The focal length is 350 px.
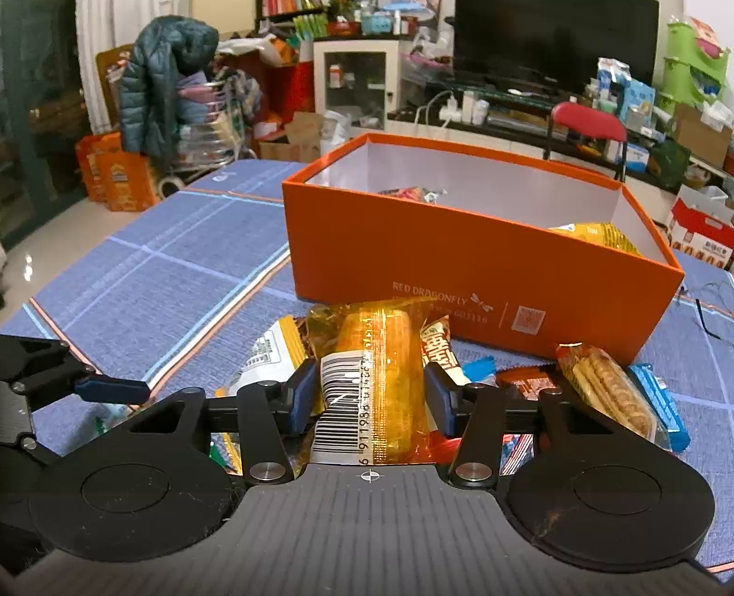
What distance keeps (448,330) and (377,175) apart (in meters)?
0.226

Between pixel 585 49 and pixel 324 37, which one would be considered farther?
pixel 324 37

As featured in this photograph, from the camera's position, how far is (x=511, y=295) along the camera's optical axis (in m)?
0.217

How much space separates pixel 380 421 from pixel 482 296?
14.3 centimetres

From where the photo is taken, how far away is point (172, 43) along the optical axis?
0.927 m

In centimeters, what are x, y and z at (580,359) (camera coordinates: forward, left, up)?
(19.3, -13.7, -4.0)

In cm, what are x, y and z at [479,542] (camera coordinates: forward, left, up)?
(4.2, -1.7, -3.8)

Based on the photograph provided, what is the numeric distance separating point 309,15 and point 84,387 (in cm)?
219.8

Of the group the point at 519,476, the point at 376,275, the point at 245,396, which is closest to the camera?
the point at 519,476

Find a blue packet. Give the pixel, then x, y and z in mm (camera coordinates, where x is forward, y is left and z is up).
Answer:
(658, 397), at (177, -206, -73)

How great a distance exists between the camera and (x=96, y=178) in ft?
4.595

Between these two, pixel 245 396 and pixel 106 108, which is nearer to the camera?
pixel 245 396

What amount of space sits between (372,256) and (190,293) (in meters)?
0.185

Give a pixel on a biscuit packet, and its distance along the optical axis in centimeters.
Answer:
(607, 393), 16.5 centimeters

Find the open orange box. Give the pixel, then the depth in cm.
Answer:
[461, 257], 21.5 cm

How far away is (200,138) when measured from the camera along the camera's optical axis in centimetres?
123.0

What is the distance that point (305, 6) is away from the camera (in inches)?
60.10

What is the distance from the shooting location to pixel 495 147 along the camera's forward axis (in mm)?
1303

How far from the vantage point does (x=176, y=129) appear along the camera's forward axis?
116.1 cm

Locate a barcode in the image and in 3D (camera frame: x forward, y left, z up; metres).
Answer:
(341, 408), at (0.113, 0.009, -0.037)

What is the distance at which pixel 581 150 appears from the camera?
1.162 metres
